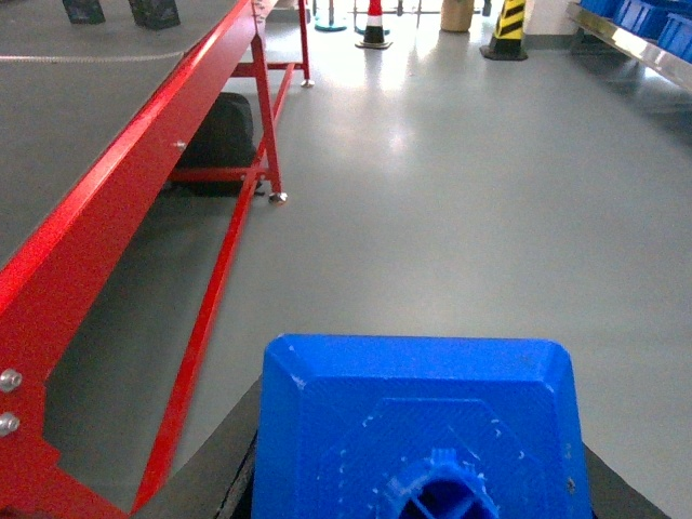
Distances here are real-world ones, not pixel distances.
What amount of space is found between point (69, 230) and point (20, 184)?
12.9 centimetres

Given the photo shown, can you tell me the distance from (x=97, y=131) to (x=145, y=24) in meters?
0.56

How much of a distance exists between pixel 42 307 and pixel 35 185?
0.19 metres

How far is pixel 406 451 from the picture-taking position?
0.06m

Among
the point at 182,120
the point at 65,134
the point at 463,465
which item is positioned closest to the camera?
the point at 463,465

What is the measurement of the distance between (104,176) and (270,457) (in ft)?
2.00

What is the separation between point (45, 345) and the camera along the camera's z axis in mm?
449

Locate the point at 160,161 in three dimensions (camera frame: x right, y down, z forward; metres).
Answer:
(-0.333, -0.187, 0.743)

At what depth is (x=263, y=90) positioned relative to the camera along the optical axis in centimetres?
165.9

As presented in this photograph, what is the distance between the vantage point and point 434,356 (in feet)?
0.21

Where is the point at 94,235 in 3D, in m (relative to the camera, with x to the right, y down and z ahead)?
(-0.327, -0.045, 0.545)

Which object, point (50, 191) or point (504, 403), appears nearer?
point (504, 403)

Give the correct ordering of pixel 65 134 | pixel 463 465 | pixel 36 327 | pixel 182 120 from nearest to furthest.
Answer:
pixel 463 465 < pixel 36 327 < pixel 65 134 < pixel 182 120

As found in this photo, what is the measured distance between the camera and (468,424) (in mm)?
61

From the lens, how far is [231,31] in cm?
116.0

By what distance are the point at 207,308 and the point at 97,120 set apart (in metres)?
0.73

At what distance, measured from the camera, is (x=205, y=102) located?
38.19 inches

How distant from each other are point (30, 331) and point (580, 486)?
506 mm

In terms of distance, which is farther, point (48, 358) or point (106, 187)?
point (106, 187)

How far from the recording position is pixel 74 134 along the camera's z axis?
651 mm

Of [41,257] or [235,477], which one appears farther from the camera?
[41,257]

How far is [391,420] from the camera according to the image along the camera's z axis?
0.06m

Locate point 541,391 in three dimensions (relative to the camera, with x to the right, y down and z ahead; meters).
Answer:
(0.025, 0.017, 0.060)
